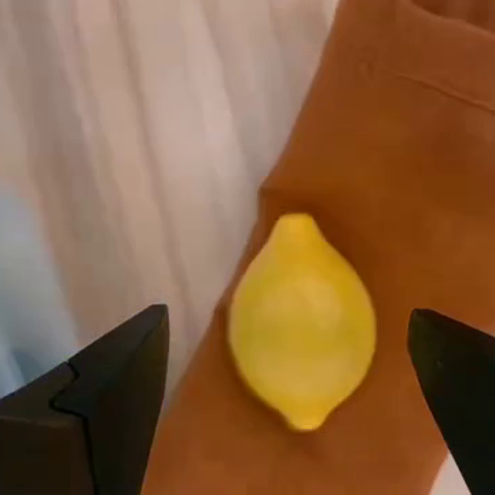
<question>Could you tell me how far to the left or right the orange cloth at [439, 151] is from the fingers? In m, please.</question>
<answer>0.040 m right</answer>
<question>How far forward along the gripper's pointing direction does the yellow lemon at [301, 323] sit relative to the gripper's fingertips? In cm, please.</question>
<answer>1.4 cm</answer>
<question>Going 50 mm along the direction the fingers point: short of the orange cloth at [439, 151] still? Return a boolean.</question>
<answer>False</answer>
